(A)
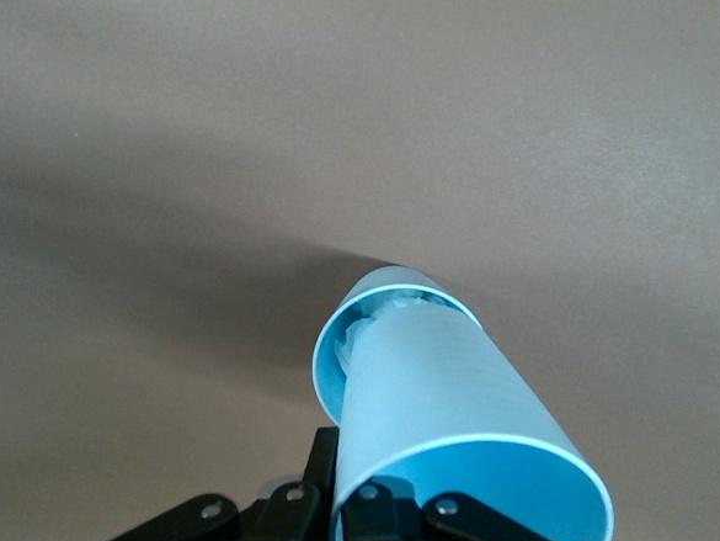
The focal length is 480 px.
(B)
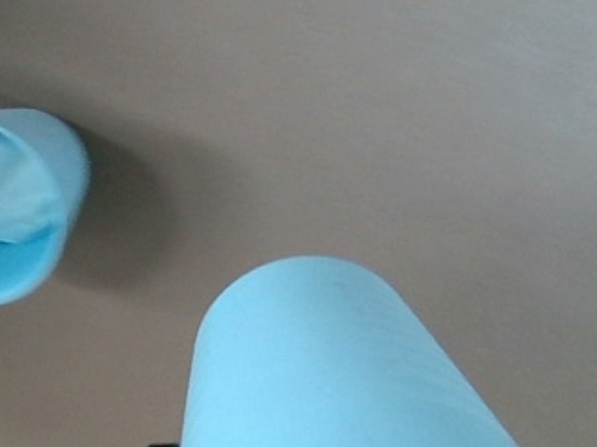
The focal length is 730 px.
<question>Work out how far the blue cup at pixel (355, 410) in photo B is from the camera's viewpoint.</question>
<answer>0.123 m</answer>
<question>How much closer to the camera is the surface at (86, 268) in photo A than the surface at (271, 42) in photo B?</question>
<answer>0.050 m</answer>
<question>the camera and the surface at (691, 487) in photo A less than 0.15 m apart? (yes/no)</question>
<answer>No</answer>
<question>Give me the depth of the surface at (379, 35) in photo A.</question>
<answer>0.249 m</answer>
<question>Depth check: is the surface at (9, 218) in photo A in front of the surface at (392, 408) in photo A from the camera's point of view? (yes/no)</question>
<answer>No</answer>
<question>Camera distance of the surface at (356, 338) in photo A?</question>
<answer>0.203 m</answer>
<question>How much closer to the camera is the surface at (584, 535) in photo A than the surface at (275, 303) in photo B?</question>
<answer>0.043 m</answer>
